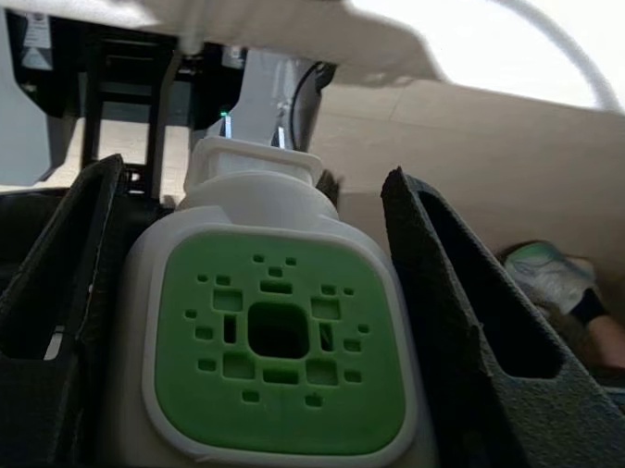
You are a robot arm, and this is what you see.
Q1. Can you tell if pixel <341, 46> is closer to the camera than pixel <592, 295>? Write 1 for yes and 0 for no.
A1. 1

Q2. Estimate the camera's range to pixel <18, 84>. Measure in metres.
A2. 0.83 meters.

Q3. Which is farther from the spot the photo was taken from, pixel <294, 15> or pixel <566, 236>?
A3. Pixel <566, 236>.

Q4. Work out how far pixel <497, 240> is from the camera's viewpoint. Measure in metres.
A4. 1.71 meters.

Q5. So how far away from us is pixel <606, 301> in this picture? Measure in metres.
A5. 1.91 meters.

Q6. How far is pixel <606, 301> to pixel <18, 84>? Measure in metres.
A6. 1.72 meters.

